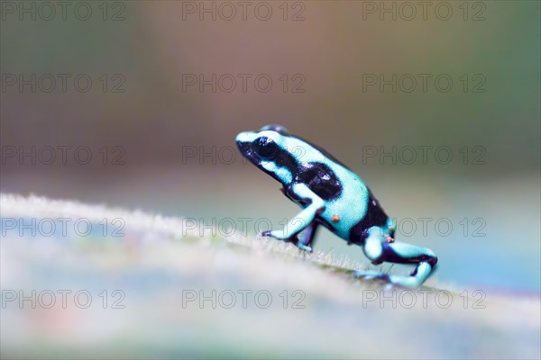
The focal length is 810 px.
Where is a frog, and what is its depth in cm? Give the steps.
Location: (331, 203)
Edge pixels: (242, 131), (423, 281)
Span in pixels = √((423 - 242)² + (281 - 131)²) = 235 px
Actual span ≈ 4.0 cm
Distance from the camera = focal length × actual span / span in pixels = 810 × 4.0 / 235 = 13.8 cm
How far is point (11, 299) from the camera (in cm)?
9.2
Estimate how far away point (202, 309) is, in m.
0.094
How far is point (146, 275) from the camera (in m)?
0.094
